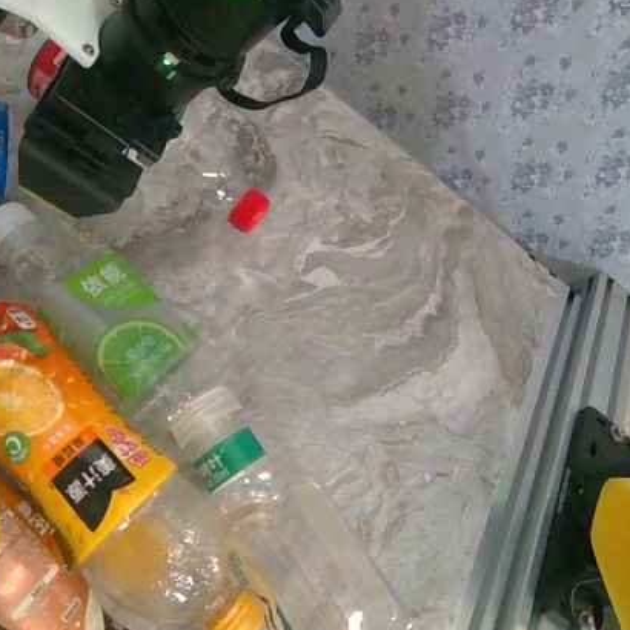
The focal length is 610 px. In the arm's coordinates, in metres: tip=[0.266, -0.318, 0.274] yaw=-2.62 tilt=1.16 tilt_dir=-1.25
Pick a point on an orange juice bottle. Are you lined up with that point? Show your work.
Orange juice bottle: at (45, 426)
Spot straight below the gripper: below the image
Gap right in the image ≈ -0.039 m
Gap up in the image ≈ 0.091 m
Image right, in the arm's axes = (cos(yaw), sin(yaw)) = (cos(-2.62), sin(-2.62)) = (-0.867, -0.498)
Image up, in the arm's axes = (-sin(yaw), cos(yaw)) = (0.498, -0.867)
Move = gap right × image right + gap up × image up = -0.039 × (-0.867, -0.498) + 0.091 × (0.498, -0.867) = (0.079, -0.059) m
New position = tip + move = (0.266, -0.318) + (0.079, -0.059) = (0.345, -0.377) m
Length of the move = √(0.079² + (-0.059)²) = 0.099 m
Lined up (within 0.02 m)? 0.099 ≥ 0.02, so no
